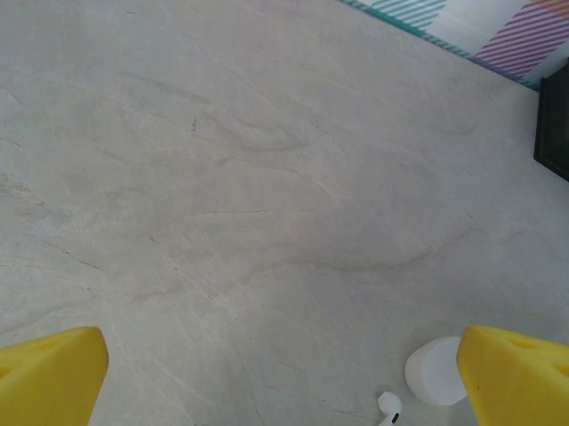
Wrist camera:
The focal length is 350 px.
Please compute the straight-line distance between the white case located at (434, 372) and the spot at pixel (305, 228). Answer in cm.
14.5
camera to the white case located at (434, 372) distance pls
Answer in cm.
25.3
Camera distance of the spot at pixel (72, 212)? Answer in cm.
24.3
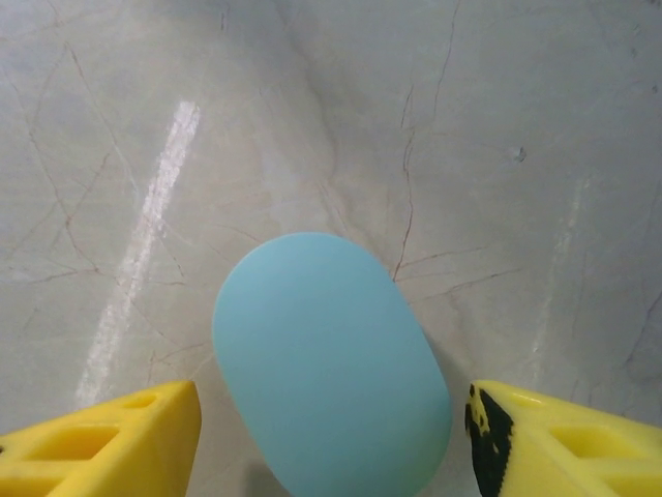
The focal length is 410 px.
Please compute the straight-line distance between the spot at pixel (23, 90) and the light blue charging case located at (326, 362). Answer in cm.
10.6
camera to the light blue charging case located at (326, 362) distance pls
Answer in cm.
8.2
Camera distance of the spot at pixel (288, 34)? Answer in cm.
11.0
